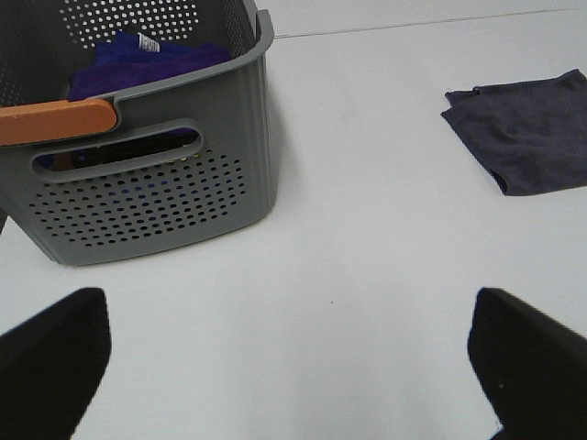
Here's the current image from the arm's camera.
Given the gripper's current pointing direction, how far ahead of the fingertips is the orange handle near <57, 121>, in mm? Roughly 163 mm ahead of the tips.
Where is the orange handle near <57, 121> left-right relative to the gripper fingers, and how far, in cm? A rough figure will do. Around 13 cm to the left.
